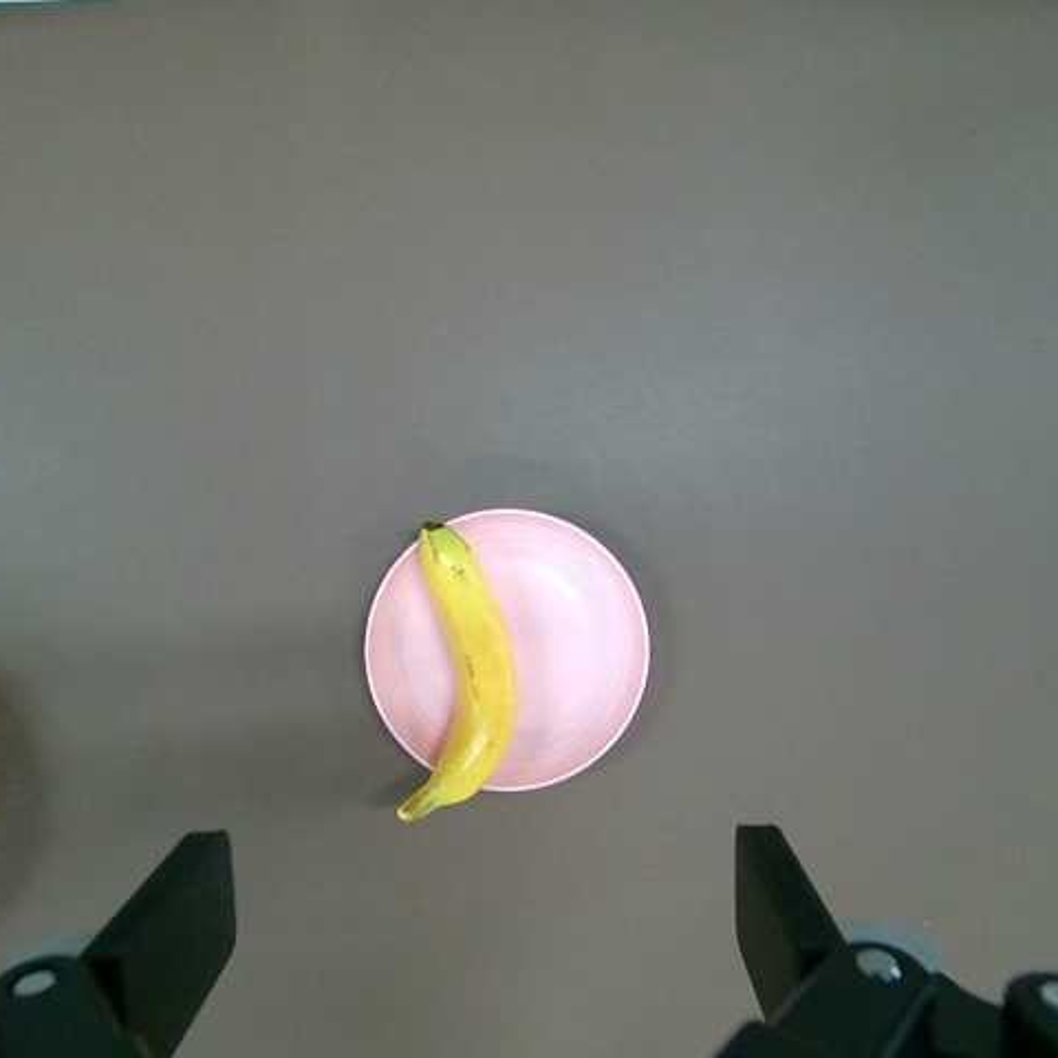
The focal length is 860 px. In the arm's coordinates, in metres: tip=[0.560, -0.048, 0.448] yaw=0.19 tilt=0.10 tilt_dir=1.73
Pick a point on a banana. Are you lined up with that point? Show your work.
Banana: at (470, 611)
Going straight down, the gripper lands at: (519, 603)
Gap right in the image: about -0.032 m
Gap up in the image: about -0.002 m
Image right, in the arm's axes = (cos(yaw), sin(yaw)) = (cos(0.19), sin(0.19)) = (0.982, 0.189)
Image up, in the arm's axes = (-sin(yaw), cos(yaw)) = (-0.189, 0.982)
Move = gap right * image right + gap up * image up = -0.032 * (0.982, 0.189) + (-0.002) * (-0.189, 0.982) = (-0.031, -0.008) m
Target = tip + move = (0.560, -0.048) + (-0.031, -0.008) = (0.529, -0.056) m
Distance to move = sqrt((-0.031)^2 + (-0.008)^2) = 0.032 m
Lined up (within 0.02 m)? 0.032 >= 0.02, so no
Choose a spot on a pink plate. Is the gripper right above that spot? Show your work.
Pink plate: at (567, 596)
Going straight down, the gripper lands at: (519, 603)
Gap right in the image: about 0.034 m
Gap up in the image: about 0.005 m
Image right, in the arm's axes = (cos(yaw), sin(yaw)) = (cos(0.19), sin(0.19)) = (0.982, 0.189)
Image up, in the arm's axes = (-sin(yaw), cos(yaw)) = (-0.189, 0.982)
Move = gap right * image right + gap up * image up = 0.034 * (0.982, 0.189) + 0.005 * (-0.189, 0.982) = (0.032, 0.011) m
Target = tip + move = (0.560, -0.048) + (0.032, 0.011) = (0.592, -0.037) m
Distance to move = sqrt(0.032^2 + 0.011^2) = 0.034 m
Lined up (within 0.02 m)? 0.034 >= 0.02, so no
